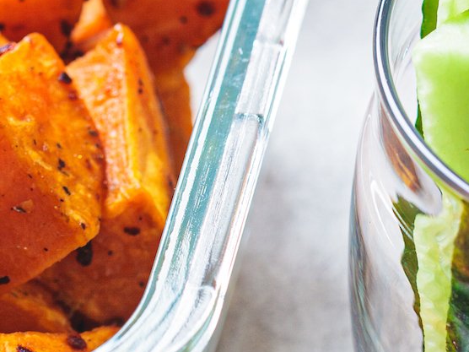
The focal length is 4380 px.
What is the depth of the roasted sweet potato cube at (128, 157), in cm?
57.9
